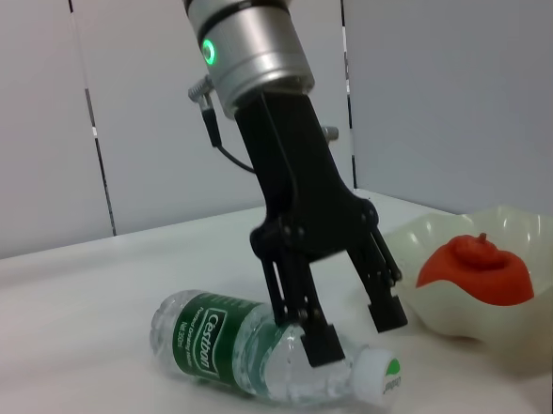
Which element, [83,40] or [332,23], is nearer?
[83,40]

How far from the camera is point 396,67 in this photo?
32.00 inches

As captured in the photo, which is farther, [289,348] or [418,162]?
[418,162]

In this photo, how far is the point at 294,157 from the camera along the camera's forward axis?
298mm

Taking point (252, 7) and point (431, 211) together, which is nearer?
point (252, 7)

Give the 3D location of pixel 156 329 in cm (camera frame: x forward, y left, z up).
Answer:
(40.9, 8.6, -8.8)

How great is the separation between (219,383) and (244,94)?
0.644ft

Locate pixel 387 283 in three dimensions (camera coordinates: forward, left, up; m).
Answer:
(0.323, -0.063, -0.044)

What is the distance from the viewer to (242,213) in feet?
2.91

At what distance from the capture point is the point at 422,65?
2.501 ft

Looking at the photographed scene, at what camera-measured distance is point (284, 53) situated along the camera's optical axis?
0.31m

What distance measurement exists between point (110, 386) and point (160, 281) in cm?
21.5

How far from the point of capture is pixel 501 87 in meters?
0.65

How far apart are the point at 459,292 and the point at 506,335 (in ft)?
0.15

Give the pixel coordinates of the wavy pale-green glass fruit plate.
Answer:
(466, 271)

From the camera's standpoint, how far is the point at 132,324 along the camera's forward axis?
52.4 cm

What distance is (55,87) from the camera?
79.4 cm
